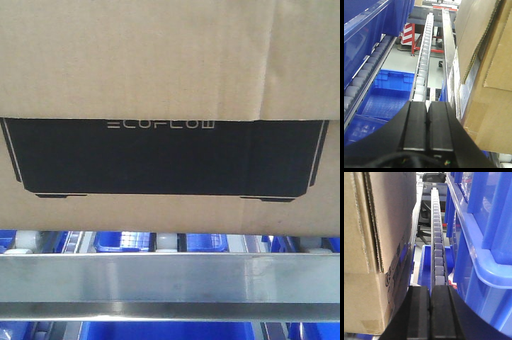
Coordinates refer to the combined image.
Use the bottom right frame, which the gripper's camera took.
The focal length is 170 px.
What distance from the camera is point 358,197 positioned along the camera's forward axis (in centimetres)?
13.2

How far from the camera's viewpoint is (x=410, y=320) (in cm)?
7.7

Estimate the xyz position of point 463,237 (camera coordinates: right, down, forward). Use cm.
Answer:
(6.0, -3.2, 29.6)

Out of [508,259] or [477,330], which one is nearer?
[477,330]

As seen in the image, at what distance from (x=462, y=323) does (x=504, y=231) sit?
11.6 centimetres

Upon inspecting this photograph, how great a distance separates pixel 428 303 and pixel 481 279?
96mm

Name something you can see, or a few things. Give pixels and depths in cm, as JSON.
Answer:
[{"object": "box", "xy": [355, 242], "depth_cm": 15.5}]

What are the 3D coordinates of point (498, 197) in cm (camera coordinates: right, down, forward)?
(6.4, -5.3, 15.7)

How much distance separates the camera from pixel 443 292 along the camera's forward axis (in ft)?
0.329

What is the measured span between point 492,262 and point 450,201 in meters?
0.430

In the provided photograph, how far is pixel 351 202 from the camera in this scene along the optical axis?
0.436 feet

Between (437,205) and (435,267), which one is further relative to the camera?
(437,205)

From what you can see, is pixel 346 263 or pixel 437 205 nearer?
pixel 346 263

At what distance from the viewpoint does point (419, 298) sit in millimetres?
95

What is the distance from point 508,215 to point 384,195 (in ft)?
0.387

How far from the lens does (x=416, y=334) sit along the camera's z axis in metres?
0.067

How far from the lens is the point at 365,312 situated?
0.238 meters

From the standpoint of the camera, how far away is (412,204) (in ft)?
1.407
